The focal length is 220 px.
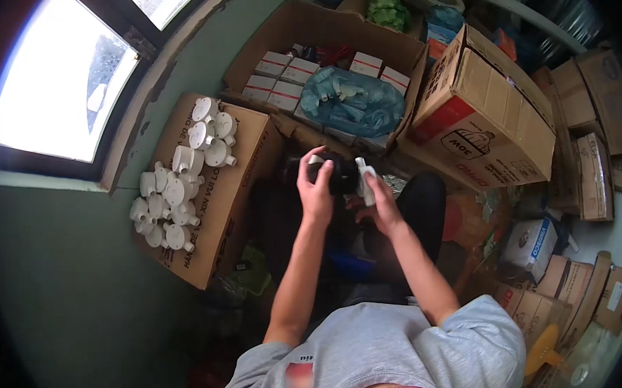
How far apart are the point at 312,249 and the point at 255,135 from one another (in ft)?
0.953

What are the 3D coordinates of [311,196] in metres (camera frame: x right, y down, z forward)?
(0.002, 0.005, 0.420)

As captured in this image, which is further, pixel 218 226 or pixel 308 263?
pixel 218 226

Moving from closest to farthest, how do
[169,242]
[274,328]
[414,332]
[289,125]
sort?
[414,332] → [274,328] → [169,242] → [289,125]

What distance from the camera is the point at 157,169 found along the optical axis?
1.568 ft

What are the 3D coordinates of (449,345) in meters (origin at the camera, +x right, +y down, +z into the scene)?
(0.172, 0.189, 0.181)

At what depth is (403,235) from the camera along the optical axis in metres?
0.415

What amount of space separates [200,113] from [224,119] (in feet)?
0.219

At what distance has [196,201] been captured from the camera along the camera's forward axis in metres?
0.508

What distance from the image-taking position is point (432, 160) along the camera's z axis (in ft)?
2.360

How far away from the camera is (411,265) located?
1.332 feet

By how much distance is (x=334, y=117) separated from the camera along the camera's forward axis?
0.770 metres

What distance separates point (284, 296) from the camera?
1.344 ft

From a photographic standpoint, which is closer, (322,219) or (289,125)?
(322,219)

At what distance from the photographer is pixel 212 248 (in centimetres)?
49.0

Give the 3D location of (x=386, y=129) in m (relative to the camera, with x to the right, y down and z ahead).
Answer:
(0.267, -0.235, 0.725)

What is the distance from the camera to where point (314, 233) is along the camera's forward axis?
42.7 centimetres

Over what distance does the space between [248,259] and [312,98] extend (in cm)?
82.0

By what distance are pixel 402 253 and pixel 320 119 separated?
0.542 metres

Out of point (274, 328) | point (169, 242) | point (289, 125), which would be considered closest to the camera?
point (274, 328)

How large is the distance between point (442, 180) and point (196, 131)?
2.196 feet

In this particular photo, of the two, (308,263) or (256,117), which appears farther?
(256,117)

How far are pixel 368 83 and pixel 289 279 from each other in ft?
2.174
